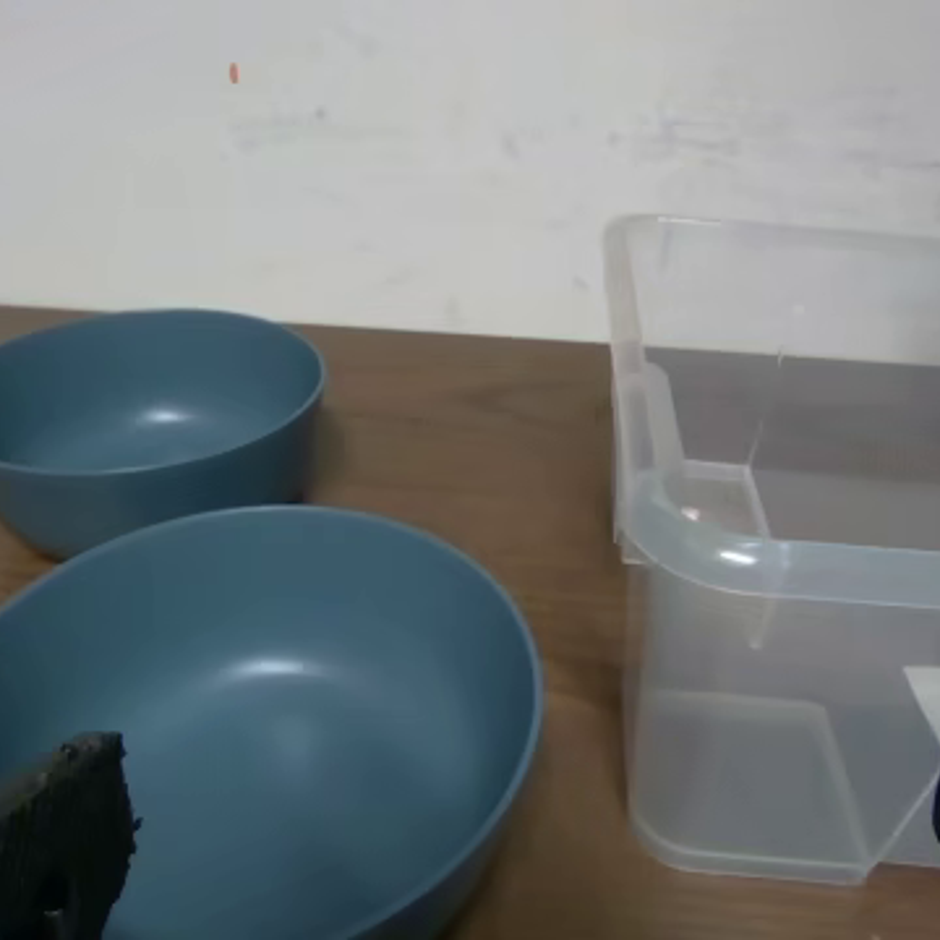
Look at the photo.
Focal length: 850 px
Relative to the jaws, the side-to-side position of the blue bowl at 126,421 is 214 mm left.
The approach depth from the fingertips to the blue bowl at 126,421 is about 355 mm.
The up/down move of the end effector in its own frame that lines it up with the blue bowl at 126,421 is 106 mm down.
